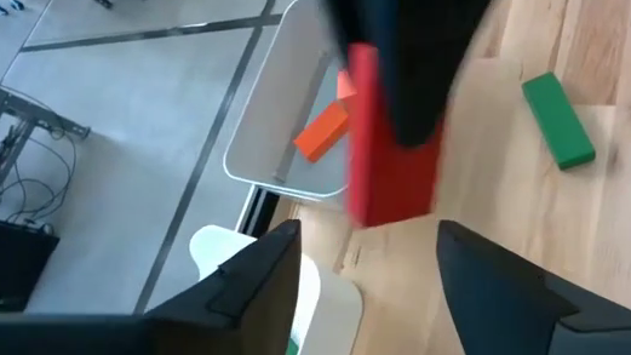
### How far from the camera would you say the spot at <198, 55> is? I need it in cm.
226

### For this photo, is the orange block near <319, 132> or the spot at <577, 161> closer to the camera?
spot at <577, 161>

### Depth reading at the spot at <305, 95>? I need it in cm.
42

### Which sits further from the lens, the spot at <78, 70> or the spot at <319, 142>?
spot at <78, 70>

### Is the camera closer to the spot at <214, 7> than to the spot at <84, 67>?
yes

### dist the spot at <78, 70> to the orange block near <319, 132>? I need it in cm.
339

